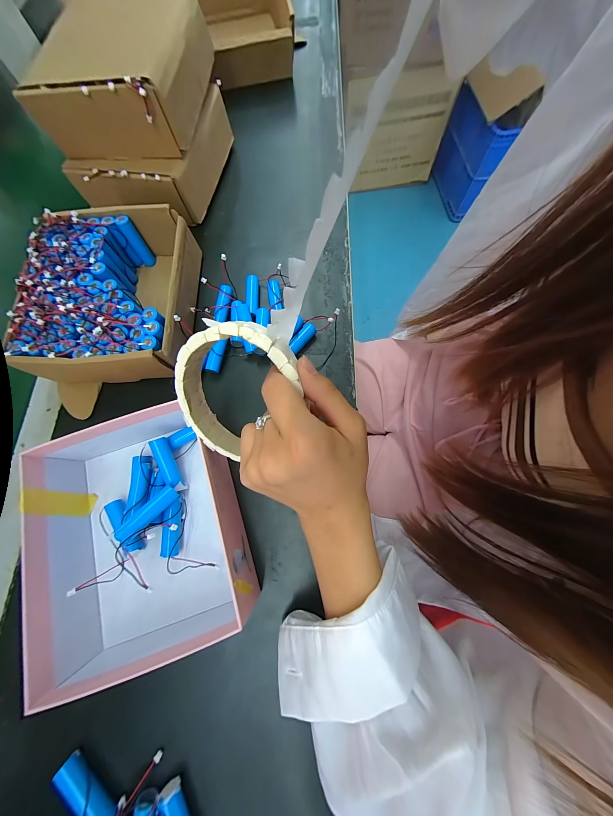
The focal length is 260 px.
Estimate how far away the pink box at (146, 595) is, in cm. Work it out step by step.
Endpoints: (174, 402), (26, 715)
Actual size ~ 27.8 cm
Size in pixels = sqrt((174 - 26)**2 + (715 - 402)**2) = 346 px
Distance from the camera = focal length * actual size / size in pixels = 260 * 27.8 / 346 = 20.9 cm
